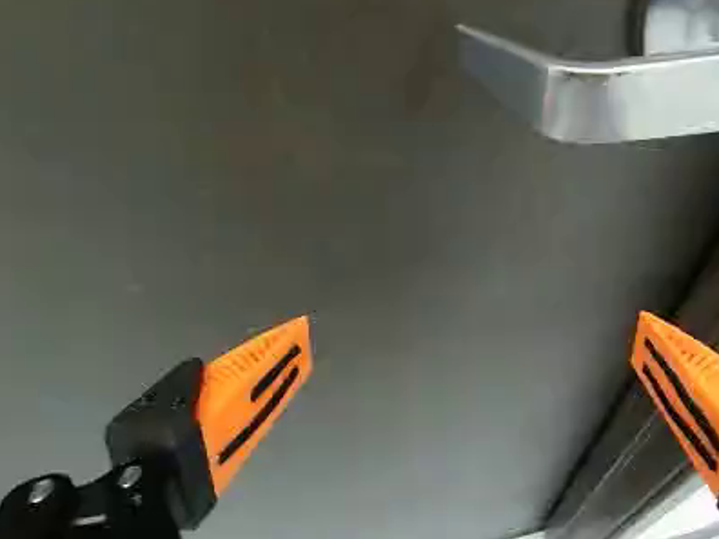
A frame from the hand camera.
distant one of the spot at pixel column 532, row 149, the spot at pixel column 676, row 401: The spot at pixel column 532, row 149.
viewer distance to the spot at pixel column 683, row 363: 5 inches.
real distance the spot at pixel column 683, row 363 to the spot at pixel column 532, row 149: 4 inches.
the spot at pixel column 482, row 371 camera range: 14 inches.
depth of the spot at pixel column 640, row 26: 6 inches.
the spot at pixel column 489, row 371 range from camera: 14 inches.
